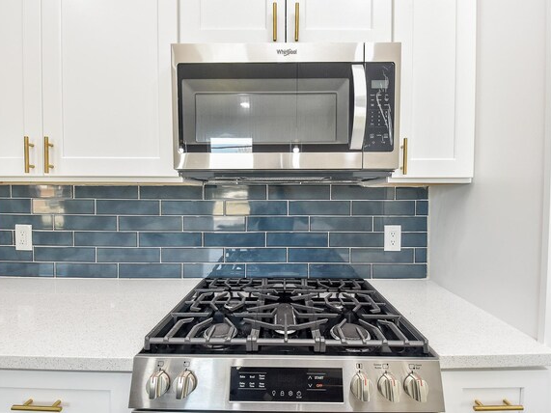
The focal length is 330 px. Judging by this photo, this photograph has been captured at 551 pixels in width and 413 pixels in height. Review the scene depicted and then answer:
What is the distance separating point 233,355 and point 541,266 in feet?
2.77

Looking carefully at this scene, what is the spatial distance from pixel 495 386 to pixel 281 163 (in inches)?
33.5

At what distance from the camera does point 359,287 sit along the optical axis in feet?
4.42

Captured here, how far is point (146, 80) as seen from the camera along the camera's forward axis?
1.19 meters

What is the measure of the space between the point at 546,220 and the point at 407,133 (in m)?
0.50

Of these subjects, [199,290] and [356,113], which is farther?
[199,290]

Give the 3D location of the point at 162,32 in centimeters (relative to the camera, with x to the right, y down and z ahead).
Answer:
(-39, -61, 117)

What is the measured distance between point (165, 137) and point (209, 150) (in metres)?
0.22

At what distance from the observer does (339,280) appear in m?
1.44

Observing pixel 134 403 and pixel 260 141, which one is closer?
pixel 134 403

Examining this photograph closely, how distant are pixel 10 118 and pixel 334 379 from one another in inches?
54.3

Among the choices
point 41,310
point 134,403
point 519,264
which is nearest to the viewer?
point 134,403

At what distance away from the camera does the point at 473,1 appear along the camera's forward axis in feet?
3.75

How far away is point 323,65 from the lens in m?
1.07

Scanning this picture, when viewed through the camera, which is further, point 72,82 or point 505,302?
point 72,82

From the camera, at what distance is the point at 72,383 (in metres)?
0.87

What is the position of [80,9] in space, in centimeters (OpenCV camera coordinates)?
(-68, -69, 119)

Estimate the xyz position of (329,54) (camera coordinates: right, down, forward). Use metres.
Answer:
(0.17, -0.49, 1.06)

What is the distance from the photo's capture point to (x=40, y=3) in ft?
3.92

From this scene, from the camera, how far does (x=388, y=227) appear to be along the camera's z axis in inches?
58.6

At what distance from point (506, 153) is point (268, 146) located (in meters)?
0.74

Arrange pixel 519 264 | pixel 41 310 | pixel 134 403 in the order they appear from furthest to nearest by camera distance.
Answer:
1. pixel 41 310
2. pixel 519 264
3. pixel 134 403

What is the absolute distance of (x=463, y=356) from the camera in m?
0.81
